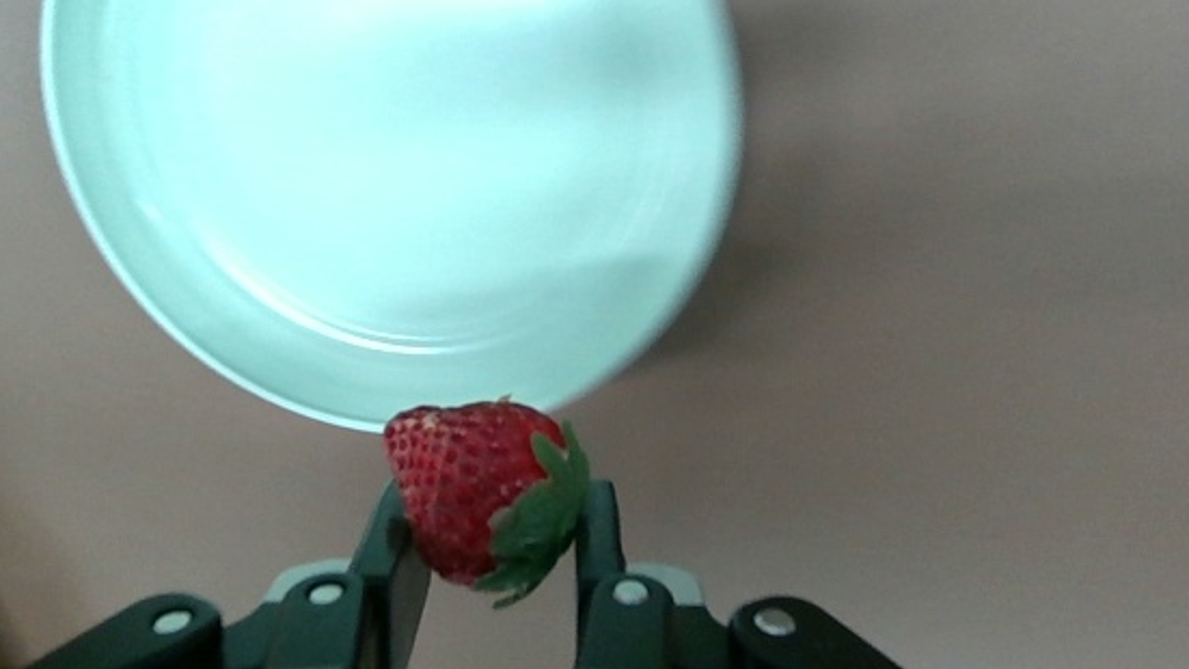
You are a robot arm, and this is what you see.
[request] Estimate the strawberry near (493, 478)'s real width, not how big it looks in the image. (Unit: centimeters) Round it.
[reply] 3
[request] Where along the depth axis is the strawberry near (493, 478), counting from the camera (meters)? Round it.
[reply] 0.14
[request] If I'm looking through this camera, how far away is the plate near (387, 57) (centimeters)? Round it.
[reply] 24
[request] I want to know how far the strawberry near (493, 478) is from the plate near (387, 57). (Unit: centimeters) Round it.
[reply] 14
